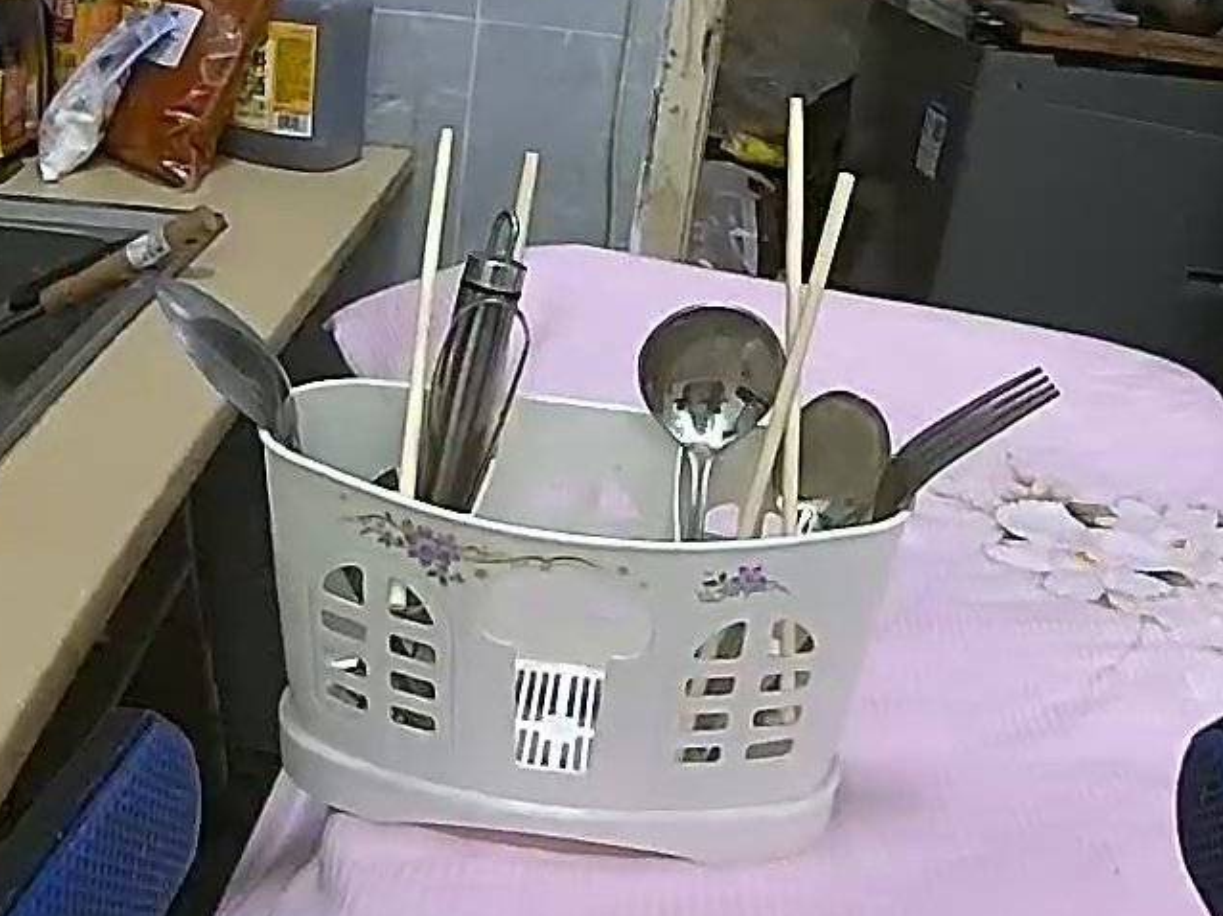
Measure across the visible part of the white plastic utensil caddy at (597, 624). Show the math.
Real size ≈ 17.4 cm
Edge pixels: (277, 584), (863, 659)
Size in the image = sqrt((863 - 277)^2 + (659 - 584)^2) = 591 px
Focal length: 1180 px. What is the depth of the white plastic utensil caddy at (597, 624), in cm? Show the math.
Depth = focal length * real size / size in the image = 1180 * 17.4 / 591 = 34.7 cm
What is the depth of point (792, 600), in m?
0.318
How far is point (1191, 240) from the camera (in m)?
1.472
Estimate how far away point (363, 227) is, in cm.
83.3
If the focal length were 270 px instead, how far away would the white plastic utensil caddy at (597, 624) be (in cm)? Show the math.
Depth = focal length * real size / size in the image = 270 * 17.4 / 591 = 7.9 cm
